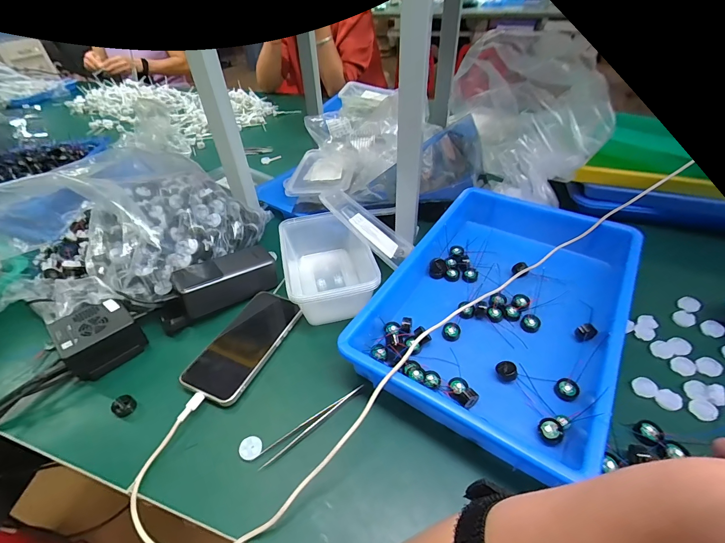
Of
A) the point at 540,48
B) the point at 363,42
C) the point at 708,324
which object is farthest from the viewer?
the point at 363,42

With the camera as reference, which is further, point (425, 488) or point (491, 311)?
point (491, 311)

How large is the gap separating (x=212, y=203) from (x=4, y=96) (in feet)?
4.83

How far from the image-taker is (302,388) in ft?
1.30

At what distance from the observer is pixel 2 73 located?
1.32 meters

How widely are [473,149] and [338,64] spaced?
0.78 m

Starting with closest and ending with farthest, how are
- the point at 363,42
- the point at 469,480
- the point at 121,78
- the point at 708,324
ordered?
1. the point at 469,480
2. the point at 708,324
3. the point at 363,42
4. the point at 121,78

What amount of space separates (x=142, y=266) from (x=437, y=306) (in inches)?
15.39

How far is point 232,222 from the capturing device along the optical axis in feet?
1.76

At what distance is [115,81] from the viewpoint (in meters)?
1.32

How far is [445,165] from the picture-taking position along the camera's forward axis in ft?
1.83

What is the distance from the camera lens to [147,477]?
324mm

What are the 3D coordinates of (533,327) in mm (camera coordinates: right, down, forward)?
(208, 68, 419)

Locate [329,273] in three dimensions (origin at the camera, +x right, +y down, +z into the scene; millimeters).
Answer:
(-50, 3, 517)

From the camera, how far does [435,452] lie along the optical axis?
0.33 metres

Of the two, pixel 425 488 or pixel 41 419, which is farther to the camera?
pixel 41 419

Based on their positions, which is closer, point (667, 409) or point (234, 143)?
point (667, 409)

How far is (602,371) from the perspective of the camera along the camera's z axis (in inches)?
13.43

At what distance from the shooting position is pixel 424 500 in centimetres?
30.8

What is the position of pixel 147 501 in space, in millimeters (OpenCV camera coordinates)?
(-196, 210, 314)

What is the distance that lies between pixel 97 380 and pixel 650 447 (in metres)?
0.59

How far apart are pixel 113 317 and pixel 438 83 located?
68.5 cm

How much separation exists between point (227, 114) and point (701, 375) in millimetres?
703
